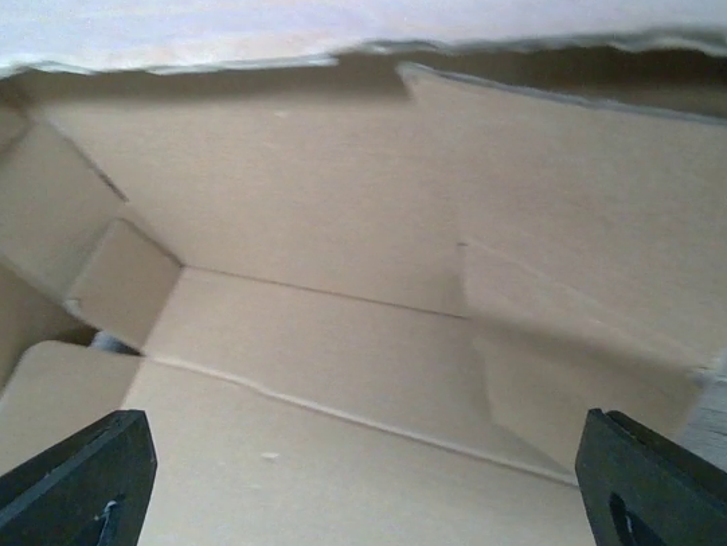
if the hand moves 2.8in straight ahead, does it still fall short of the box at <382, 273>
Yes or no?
yes
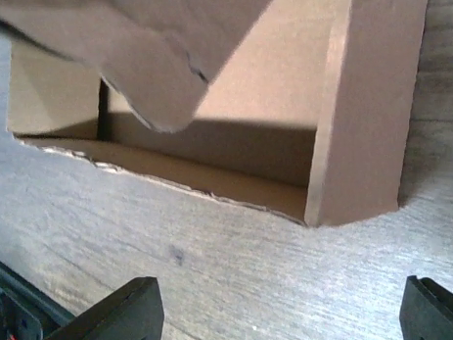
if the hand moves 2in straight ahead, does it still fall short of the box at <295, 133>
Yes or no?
yes
